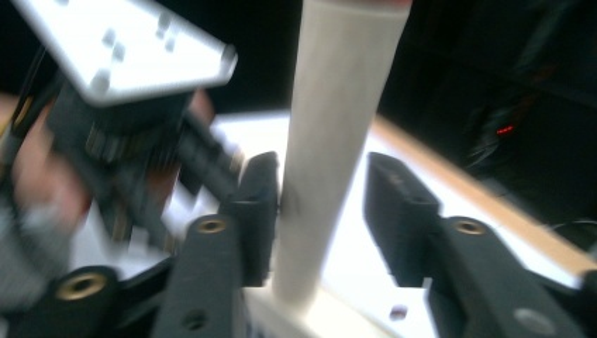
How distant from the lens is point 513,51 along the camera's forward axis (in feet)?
4.885

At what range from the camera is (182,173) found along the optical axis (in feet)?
0.647

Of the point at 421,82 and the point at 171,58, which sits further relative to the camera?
the point at 421,82

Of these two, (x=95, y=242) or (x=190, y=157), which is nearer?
(x=190, y=157)

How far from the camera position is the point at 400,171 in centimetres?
8.9

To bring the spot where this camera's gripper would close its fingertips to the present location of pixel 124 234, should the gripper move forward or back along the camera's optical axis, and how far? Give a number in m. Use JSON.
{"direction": "forward", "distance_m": 0.036}

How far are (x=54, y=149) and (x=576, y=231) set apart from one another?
6.264ft

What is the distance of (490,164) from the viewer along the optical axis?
177.5 cm

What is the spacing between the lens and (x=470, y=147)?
174.7cm

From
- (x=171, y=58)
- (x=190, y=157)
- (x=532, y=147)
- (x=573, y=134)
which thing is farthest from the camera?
(x=532, y=147)

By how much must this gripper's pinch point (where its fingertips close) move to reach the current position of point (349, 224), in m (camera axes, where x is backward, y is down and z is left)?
(-0.261, 0.059, -0.055)

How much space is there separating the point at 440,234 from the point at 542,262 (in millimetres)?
409

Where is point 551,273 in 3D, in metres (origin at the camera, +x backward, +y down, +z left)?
(-0.354, 0.121, -0.296)

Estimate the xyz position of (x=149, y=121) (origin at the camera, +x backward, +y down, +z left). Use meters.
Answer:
(-0.162, -0.026, 0.078)

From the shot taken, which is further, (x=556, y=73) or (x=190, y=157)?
(x=556, y=73)

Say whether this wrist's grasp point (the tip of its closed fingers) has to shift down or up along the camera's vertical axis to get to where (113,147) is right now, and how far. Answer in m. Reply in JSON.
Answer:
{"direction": "up", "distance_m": 0.020}

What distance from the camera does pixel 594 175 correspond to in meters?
1.329

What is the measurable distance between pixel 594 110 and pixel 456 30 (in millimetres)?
681

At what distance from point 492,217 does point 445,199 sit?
6.5 centimetres

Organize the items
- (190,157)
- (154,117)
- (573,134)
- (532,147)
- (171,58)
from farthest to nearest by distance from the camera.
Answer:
(532,147) > (573,134) > (190,157) > (154,117) > (171,58)

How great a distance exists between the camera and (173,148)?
0.601 ft

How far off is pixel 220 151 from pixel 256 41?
68.0 centimetres

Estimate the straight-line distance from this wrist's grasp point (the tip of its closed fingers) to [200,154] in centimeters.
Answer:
10.3

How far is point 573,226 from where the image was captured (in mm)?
1412

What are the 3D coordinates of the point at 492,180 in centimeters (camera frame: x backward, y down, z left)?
(-174.3, 6.4, -111.9)

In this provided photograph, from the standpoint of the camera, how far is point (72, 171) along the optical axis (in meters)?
0.158
